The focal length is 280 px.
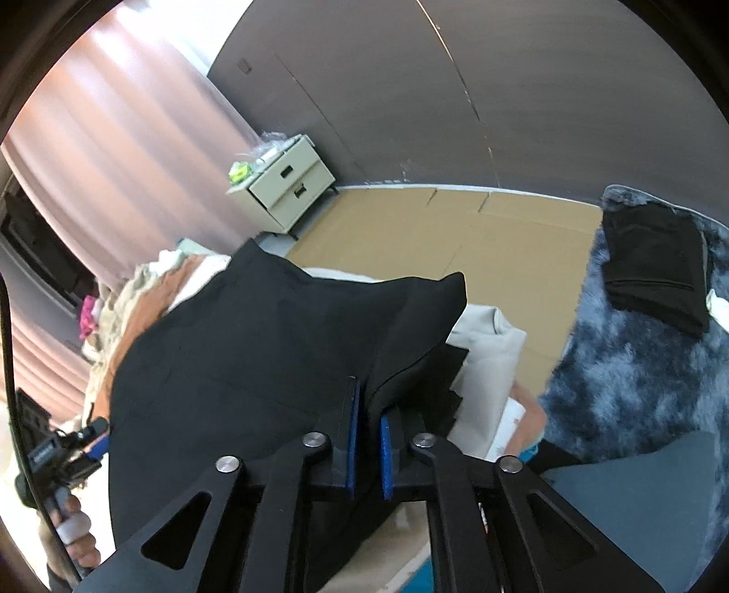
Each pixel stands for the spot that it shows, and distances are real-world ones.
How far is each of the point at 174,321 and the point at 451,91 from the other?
3.054 ft

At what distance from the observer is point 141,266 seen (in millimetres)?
1005

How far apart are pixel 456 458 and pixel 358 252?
1.073 m

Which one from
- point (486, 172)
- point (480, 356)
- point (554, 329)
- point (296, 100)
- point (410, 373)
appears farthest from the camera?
point (296, 100)

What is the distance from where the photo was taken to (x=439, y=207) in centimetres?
100.4

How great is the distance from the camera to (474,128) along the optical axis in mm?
726

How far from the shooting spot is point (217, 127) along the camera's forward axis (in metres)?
1.213

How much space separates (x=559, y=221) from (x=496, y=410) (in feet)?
2.725

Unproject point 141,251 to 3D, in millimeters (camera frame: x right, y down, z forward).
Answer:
(-1287, -351, 1185)

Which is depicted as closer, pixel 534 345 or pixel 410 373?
pixel 410 373

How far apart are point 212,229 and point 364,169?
0.939m

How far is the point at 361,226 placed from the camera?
118.8cm

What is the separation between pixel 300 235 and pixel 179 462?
1.457 m

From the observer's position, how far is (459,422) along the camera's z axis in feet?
0.522

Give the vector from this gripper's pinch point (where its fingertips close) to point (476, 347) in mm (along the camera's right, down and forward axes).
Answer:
(70, -14, 42)

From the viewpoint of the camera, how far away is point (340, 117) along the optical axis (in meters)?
1.022

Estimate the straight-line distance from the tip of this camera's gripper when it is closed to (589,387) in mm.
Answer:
595

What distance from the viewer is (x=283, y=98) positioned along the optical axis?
41.77 inches

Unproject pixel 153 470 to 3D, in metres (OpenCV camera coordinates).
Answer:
(-0.131, 0.096, 0.113)

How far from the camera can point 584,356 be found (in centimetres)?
49.3

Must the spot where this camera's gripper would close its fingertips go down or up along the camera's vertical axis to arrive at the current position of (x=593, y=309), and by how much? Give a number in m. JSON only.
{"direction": "up", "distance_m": 0.044}

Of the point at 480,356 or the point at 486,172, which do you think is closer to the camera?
the point at 480,356

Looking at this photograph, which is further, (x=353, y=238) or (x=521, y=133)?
(x=353, y=238)

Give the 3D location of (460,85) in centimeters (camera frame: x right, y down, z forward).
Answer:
(28.1, -68.8, 60.5)

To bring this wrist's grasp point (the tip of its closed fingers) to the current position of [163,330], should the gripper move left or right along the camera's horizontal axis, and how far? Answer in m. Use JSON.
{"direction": "left", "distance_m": 0.217}

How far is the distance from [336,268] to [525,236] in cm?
71.4

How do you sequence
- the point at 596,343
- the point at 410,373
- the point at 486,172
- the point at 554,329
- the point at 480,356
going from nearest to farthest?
the point at 410,373 < the point at 480,356 < the point at 596,343 < the point at 554,329 < the point at 486,172
